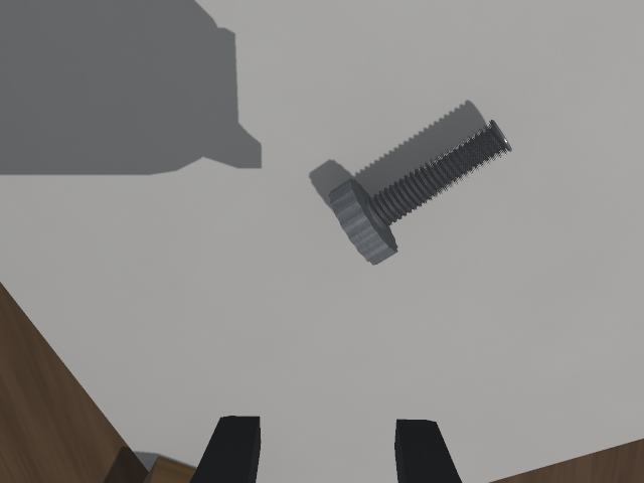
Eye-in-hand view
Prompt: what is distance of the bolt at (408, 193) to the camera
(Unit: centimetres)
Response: 16 cm

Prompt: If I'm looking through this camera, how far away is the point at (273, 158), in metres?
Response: 0.17 m

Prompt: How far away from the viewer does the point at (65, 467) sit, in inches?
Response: 9 in

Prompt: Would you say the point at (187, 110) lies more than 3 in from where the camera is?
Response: Yes

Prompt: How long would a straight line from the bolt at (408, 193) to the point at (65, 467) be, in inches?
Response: 7 in

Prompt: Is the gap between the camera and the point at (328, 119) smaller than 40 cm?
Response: Yes

